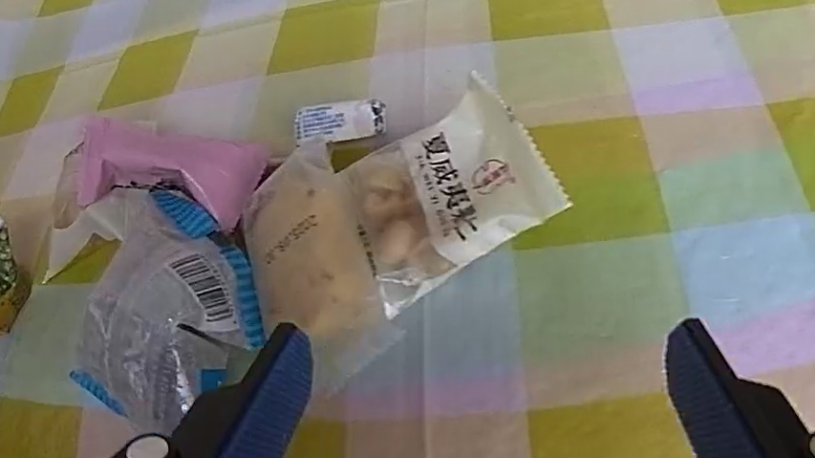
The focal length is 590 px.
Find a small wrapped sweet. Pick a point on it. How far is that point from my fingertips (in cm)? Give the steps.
Where the fingertips would meet: at (495, 345), depth ≈ 12.9 cm
Small wrapped sweet: at (340, 118), depth ≈ 22.2 cm
Ahead = object depth − fingertip depth = 22.2 − 12.9 = 9.3 cm
Right of the fingertips ≈ -5.9 cm
Down from the fingertips ≈ -6.2 cm
Total distance = √(ahead² + right² + down²) = √(9.3² + (-5.9)² + (-6.2)²) = 12.6 cm
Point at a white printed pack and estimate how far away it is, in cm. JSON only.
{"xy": [464, 204], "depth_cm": 18.8}
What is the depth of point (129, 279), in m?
0.162
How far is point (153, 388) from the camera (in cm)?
14.9
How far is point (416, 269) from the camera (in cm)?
18.6
